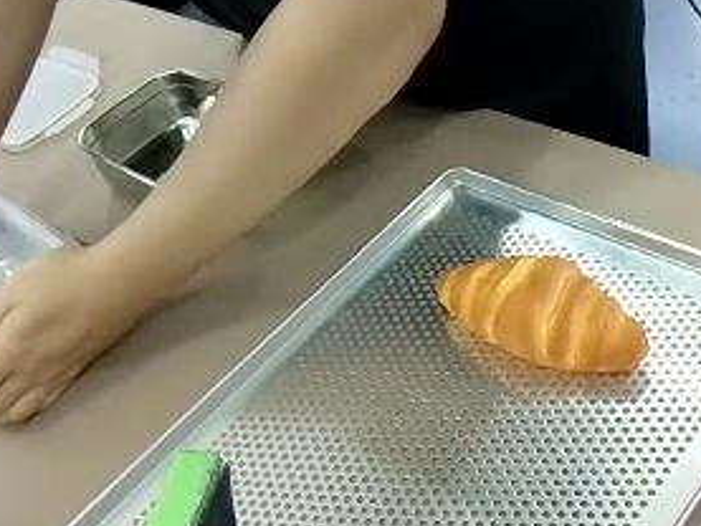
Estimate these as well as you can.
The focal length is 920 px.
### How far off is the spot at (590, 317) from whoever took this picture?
20.6 in.

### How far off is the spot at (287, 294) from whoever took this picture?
26.5 in.

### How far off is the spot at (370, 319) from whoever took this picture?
24.7 in.

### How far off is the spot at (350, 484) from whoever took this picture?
21.1 in.

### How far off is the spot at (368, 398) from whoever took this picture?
22.8 in.

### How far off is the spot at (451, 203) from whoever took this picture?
27.3 in.

